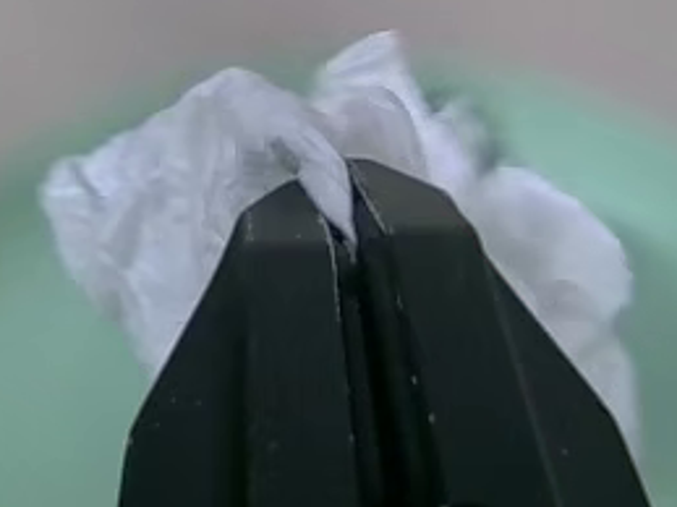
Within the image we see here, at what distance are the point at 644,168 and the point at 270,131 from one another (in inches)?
4.19

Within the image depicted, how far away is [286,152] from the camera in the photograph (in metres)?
0.103

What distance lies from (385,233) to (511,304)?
0.010 m

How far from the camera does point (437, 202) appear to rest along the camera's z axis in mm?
84

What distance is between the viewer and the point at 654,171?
0.632 ft

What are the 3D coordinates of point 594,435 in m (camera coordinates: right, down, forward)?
(0.016, 0.011, 0.068)

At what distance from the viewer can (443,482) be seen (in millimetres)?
63

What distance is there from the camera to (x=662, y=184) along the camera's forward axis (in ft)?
0.626

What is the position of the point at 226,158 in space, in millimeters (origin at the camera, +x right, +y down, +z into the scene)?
(-12, -10, 112)

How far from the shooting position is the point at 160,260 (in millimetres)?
123

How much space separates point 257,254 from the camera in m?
0.077

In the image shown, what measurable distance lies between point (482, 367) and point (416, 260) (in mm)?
10

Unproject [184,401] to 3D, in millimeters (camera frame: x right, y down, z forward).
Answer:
(-10, 9, 68)

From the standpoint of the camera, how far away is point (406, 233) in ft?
0.254

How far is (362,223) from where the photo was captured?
0.084 meters

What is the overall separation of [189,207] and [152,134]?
0.015 metres
